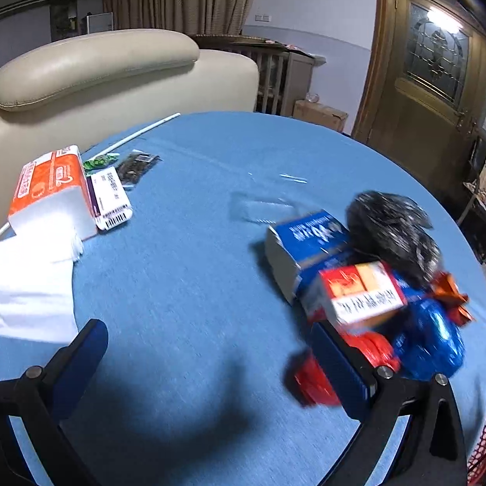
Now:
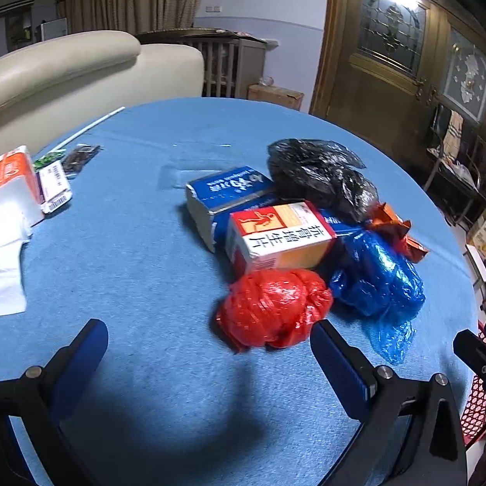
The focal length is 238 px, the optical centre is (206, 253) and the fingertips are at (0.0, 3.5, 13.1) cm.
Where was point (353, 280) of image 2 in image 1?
[411, 345]
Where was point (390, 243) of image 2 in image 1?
[447, 311]
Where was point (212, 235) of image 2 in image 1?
[294, 288]
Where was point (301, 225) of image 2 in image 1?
[378, 289]
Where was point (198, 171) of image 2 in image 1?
[269, 204]
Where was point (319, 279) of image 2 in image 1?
[389, 346]
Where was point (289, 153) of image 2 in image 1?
[374, 209]
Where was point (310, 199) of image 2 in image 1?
[385, 259]
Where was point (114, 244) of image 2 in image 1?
[183, 281]
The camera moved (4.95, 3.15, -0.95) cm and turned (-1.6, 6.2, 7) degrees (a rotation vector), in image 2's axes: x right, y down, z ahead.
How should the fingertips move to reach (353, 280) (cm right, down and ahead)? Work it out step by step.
In image 1: (411, 345)
Lens distortion: too large to triangulate
Depth by eye ≈ 16.0 cm
Right of the camera ≈ 11.5 cm
Down from the camera ≈ 2.2 cm
From the fingertips = (right, down, depth) - fingertips = (11.5, 2.2, 16.0) - (0.0, 3.5, 13.1) = (11.5, -1.3, 2.9) cm
Is that point where the fingertips would close? no
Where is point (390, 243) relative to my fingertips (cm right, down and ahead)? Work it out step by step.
In image 1: (447, 311)
Lens distortion: too large to triangulate
Depth by eye ≈ 15.5 cm
Right of the camera ≈ 15.3 cm
Down from the camera ≈ -0.8 cm
From the fingertips = (right, down, depth) - fingertips = (15.3, -0.8, 15.5) - (0.0, 3.5, 13.1) = (15.3, -4.3, 2.4) cm
Is that point where the fingertips would close? no
